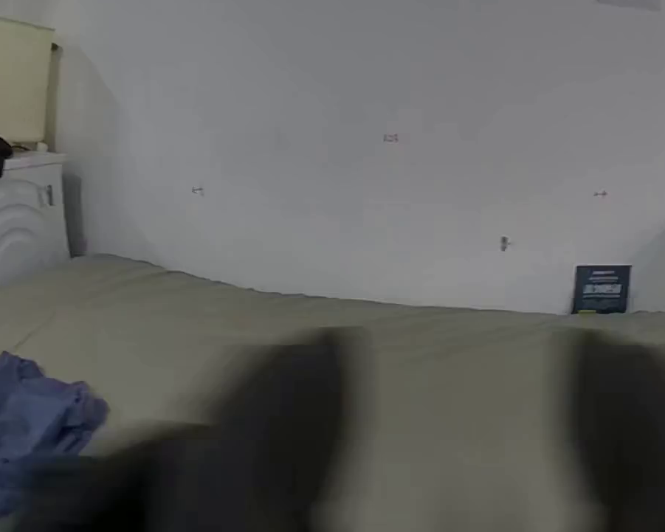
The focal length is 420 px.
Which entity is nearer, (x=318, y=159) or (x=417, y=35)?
(x=417, y=35)

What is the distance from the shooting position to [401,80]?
106.0 cm

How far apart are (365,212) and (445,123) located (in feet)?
1.123

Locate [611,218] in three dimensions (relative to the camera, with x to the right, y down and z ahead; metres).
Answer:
(0.776, -0.105, 0.992)

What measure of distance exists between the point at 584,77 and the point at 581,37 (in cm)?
11.7

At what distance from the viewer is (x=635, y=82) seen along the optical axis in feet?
2.788

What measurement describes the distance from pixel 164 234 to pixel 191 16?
73.9cm

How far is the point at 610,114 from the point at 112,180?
1713mm

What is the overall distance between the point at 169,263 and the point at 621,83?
1577 mm

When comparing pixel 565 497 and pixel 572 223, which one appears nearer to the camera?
pixel 565 497

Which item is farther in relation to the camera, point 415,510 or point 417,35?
point 417,35

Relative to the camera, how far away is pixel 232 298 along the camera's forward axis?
1.206 metres

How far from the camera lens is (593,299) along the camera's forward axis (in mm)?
1074

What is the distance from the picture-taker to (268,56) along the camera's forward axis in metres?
1.161

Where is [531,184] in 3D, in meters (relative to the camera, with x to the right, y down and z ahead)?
(0.541, -0.211, 1.037)

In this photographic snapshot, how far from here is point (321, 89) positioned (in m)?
1.139

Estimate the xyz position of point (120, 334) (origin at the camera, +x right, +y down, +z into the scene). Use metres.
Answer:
(-0.509, 0.184, 0.950)

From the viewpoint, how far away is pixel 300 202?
1257 mm

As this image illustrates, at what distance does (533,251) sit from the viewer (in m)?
1.091

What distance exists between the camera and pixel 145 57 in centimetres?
130.8

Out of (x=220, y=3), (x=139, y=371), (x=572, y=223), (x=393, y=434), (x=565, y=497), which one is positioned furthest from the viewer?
(x=220, y=3)

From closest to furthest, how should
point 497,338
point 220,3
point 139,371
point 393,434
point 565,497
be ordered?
point 565,497 < point 393,434 < point 139,371 < point 497,338 < point 220,3

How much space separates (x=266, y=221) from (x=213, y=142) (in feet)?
0.998
